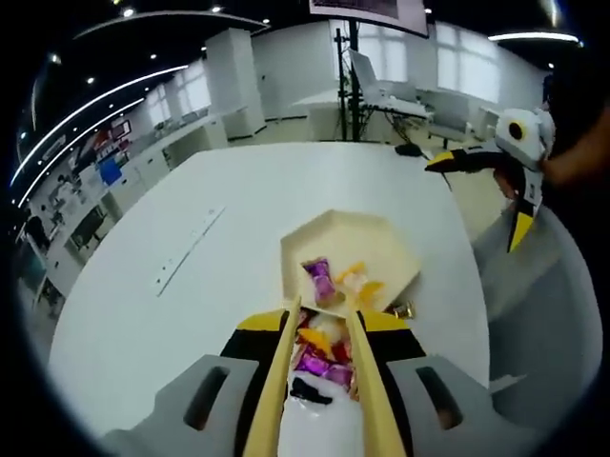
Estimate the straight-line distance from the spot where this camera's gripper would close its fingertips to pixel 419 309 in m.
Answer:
0.202

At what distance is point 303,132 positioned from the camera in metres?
3.464

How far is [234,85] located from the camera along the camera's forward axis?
3.124 metres

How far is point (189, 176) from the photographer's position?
70.9 cm

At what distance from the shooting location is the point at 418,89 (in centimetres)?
319.3

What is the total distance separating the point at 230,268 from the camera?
1.105 feet

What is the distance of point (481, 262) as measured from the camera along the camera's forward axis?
0.293 m

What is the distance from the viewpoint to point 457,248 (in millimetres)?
315

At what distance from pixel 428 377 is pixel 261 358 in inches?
2.51

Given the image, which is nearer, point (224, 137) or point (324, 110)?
point (324, 110)

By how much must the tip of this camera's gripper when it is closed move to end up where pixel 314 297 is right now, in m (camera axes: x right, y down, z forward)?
(-0.007, 0.052, 0.151)

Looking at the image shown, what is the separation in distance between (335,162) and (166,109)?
6.457m

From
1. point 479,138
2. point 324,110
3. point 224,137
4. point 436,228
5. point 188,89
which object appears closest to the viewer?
point 436,228

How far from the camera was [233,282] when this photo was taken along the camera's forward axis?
31.5 cm

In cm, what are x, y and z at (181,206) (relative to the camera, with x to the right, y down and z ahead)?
(-44.4, -6.3, 53.1)

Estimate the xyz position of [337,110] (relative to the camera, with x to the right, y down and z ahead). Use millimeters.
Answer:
(180, -1197, 1855)

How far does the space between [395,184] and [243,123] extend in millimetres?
4119

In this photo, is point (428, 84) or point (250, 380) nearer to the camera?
point (250, 380)

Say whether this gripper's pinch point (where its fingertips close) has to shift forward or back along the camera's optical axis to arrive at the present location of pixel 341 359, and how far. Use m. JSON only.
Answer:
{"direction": "forward", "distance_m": 0.080}

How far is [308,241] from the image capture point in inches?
14.11

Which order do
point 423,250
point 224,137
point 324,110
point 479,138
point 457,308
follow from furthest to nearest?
point 479,138, point 224,137, point 324,110, point 423,250, point 457,308

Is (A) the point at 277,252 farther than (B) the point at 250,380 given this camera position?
Yes

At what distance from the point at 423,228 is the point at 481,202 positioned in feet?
6.063

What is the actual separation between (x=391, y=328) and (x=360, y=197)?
39.9 centimetres

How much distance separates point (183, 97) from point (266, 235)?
590.5 centimetres

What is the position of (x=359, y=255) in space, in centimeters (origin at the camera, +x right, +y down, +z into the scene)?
(6.5, 5.0, 32.9)

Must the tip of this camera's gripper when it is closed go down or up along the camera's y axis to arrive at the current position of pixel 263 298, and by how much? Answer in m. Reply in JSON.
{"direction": "down", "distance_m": 0.062}
